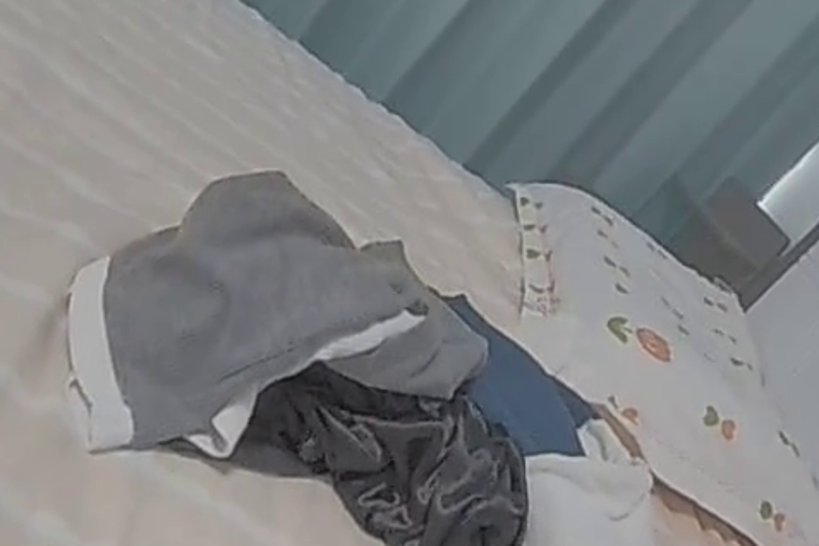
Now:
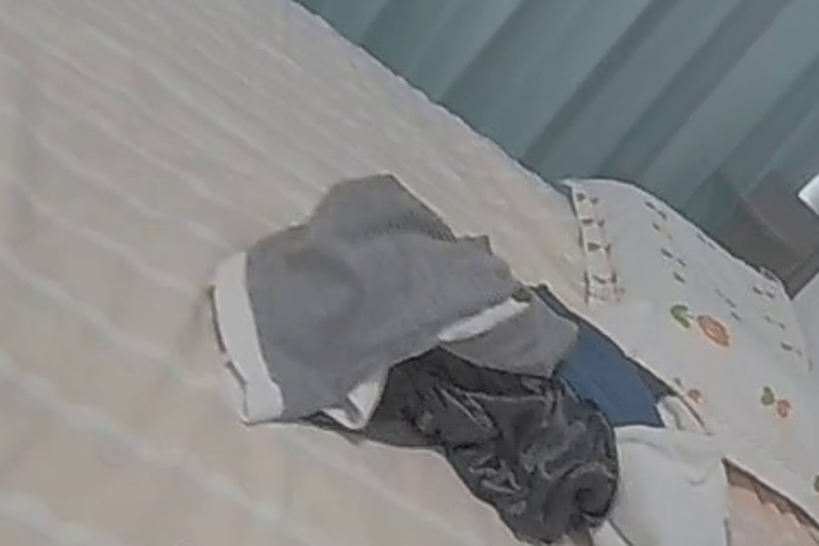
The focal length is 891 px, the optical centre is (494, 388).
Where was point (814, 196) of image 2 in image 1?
[773, 205]
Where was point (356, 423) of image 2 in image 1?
[222, 450]
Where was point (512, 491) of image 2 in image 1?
[405, 526]
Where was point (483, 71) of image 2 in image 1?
[431, 69]
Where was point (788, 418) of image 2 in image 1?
[734, 439]
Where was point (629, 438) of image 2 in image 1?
[541, 468]
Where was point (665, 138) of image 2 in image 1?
[619, 142]
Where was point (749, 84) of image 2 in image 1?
[707, 88]
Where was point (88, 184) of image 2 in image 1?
out of view
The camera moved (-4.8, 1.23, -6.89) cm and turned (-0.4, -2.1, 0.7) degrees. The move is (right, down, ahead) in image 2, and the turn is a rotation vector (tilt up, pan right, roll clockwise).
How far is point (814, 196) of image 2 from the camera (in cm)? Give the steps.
Match in image 1: (773, 205)
Lens distortion: too large to triangulate
Estimated depth ≈ 177.5 cm
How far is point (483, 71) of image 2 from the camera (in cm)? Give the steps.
Match in image 1: (431, 69)
Lens distortion: too large to triangulate
Estimated depth ≈ 172.7 cm
